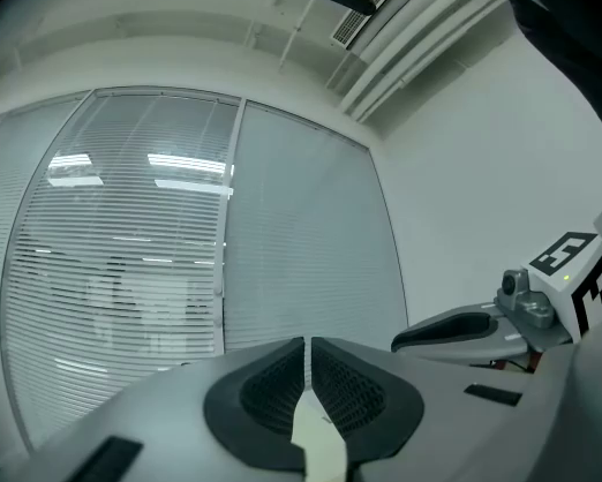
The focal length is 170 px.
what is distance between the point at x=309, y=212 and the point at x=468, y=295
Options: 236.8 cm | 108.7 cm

108.7 cm

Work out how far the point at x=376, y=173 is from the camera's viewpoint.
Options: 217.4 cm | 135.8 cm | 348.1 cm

135.8 cm

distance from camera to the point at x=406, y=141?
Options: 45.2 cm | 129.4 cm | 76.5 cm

129.4 cm

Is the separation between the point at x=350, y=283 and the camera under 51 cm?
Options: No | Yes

No

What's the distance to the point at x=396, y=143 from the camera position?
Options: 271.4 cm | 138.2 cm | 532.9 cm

138.2 cm

